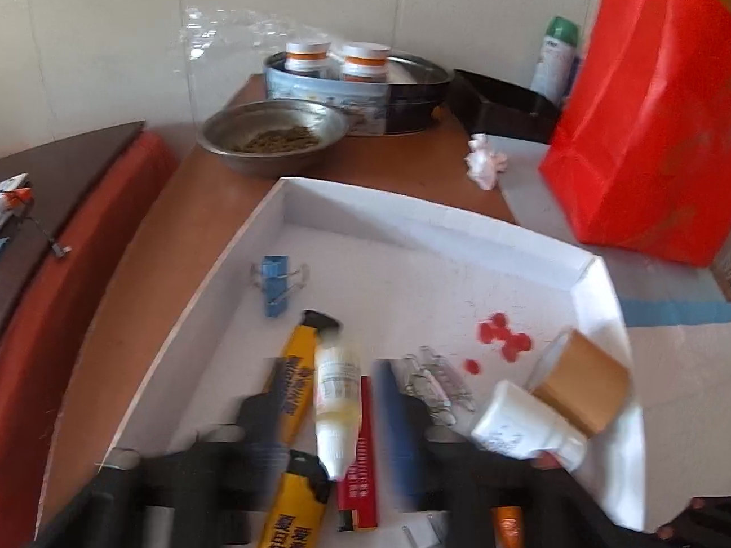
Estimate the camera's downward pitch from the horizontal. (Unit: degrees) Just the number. 47
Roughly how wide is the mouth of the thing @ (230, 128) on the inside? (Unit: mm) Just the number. 136
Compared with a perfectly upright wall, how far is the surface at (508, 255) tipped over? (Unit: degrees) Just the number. 8
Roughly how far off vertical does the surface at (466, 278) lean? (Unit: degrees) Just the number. 89
